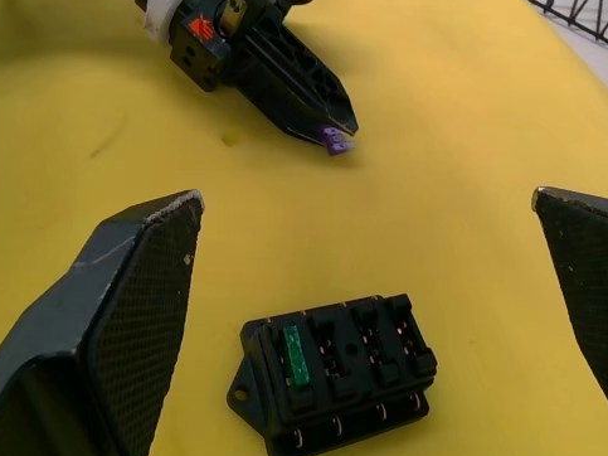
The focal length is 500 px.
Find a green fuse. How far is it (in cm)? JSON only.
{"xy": [297, 354], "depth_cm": 16.8}
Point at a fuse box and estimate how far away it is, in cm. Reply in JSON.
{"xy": [339, 377], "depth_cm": 16.9}
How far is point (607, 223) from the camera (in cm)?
7.9
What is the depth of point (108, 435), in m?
0.063
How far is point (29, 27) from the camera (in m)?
0.270
